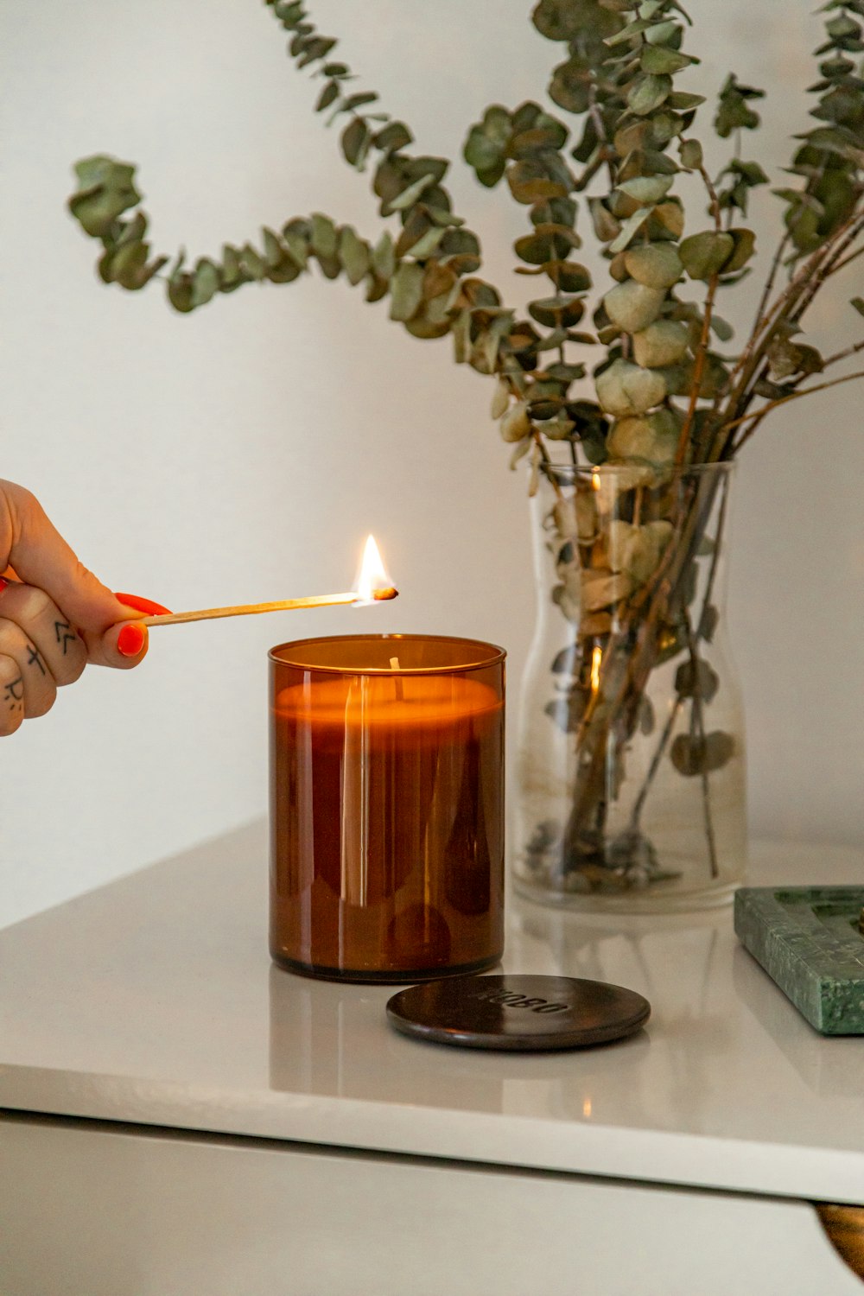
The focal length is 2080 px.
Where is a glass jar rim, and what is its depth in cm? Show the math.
Location: (446, 669)
Edge pixels: (267, 653), (505, 656)
Span in the image = √((505 - 267)² + (656 - 653)²) = 238 px
Actual span ≈ 8.5 cm
Distance from the camera = focal length · actual span / span in the image = 2080 · 8.5 / 238 = 74.3 cm
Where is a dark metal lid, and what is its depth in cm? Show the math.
Location: (517, 1013)
Edge pixels: (388, 1010), (649, 1013)
Span in the image = √((649 - 388)² + (1013 - 1010)²) = 261 px
Actual span ≈ 8.2 cm
Distance from the camera = focal length · actual span / span in the image = 2080 · 8.2 / 261 = 65.3 cm
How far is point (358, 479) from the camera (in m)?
0.992
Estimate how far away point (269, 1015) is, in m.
0.672
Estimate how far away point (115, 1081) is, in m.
0.620
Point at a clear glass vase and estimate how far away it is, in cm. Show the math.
Location: (631, 694)
Edge pixels: (627, 907), (631, 464)
Span in the image = √((631 - 627)² + (907 - 464)²) = 443 px
Actual span ≈ 17.0 cm
Distance from the camera = focal length · actual span / span in the image = 2080 · 17.0 / 443 = 79.8 cm
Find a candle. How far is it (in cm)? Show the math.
Location: (388, 806)
Edge pixels: (385, 980), (388, 635)
Span in the image = √((388 - 385)² + (980 - 635)²) = 345 px
Actual span ≈ 11.5 cm
Distance from the camera = focal length · actual span / span in the image = 2080 · 11.5 / 345 = 69.3 cm
